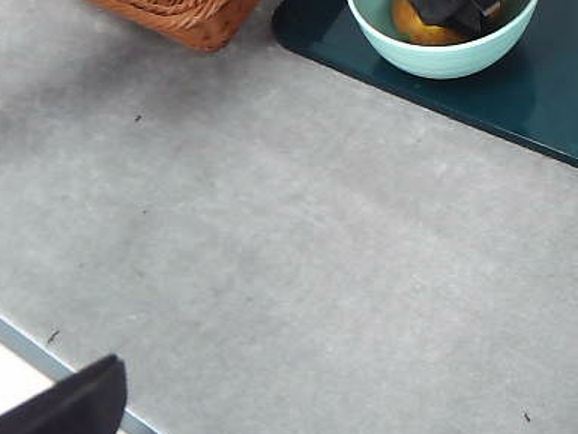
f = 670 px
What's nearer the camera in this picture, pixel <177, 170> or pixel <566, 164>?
Pixel <566, 164>

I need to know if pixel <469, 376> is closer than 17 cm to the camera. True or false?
False

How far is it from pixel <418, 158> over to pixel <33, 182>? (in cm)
Roughly 25.8 cm

